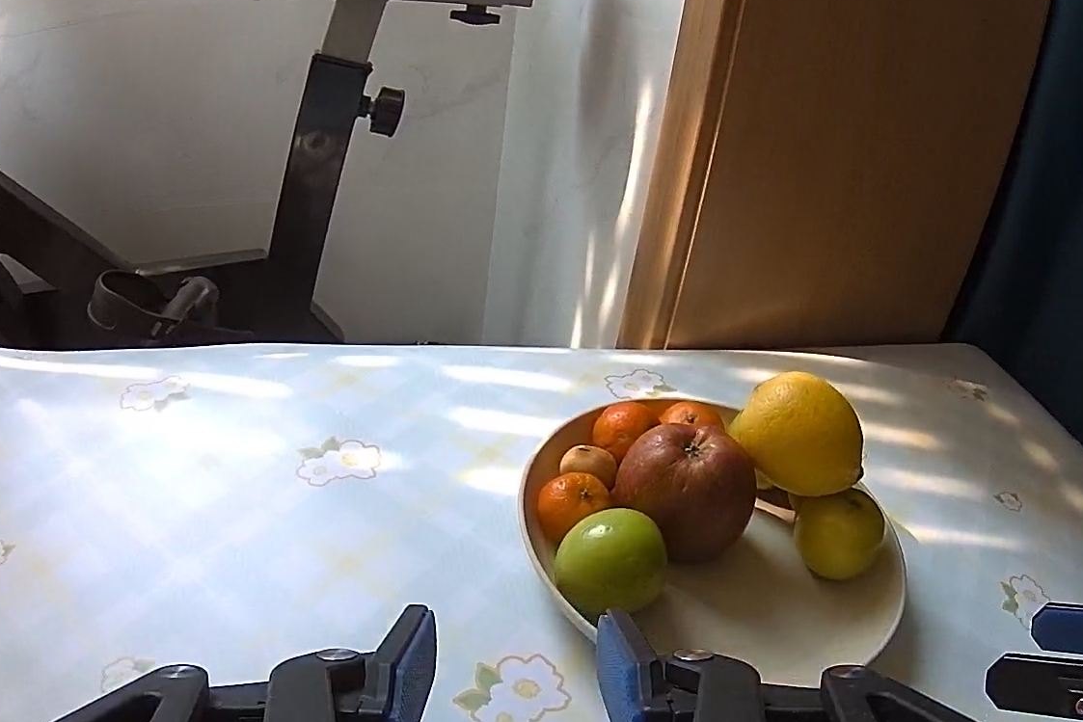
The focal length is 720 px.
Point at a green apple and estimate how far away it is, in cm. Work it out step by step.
Pixel: (609, 564)
Opposite edges: (555, 578), (665, 548)
Span in pixels = sqrt((665 - 555)^2 + (578 - 548)^2) = 114 px
True span: about 4.8 cm
Distance from the camera = focal length * true span / span in pixels = 720 * 4.8 / 114 = 30.3 cm
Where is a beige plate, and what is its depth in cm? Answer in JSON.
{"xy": [753, 602], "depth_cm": 32.8}
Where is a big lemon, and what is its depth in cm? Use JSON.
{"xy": [801, 433], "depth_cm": 31.2}
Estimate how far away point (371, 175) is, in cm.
100.5
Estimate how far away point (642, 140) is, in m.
0.56
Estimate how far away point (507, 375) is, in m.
0.46
